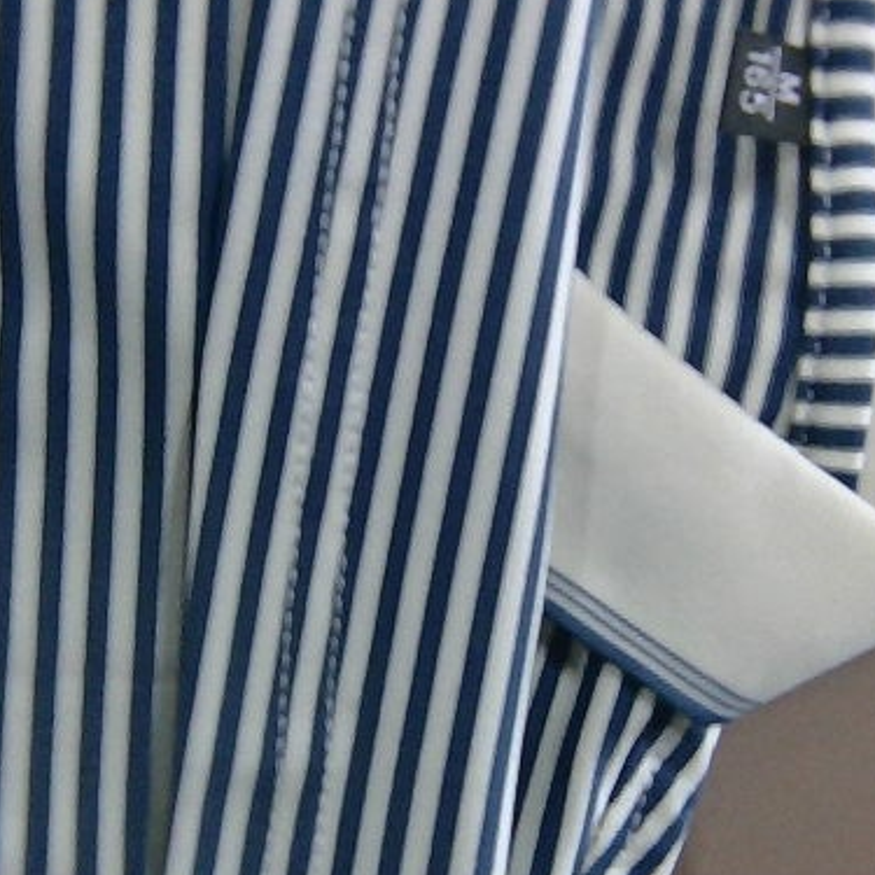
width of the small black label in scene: 11mm.
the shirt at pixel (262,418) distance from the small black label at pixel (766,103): 84mm.
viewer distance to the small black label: 151mm.
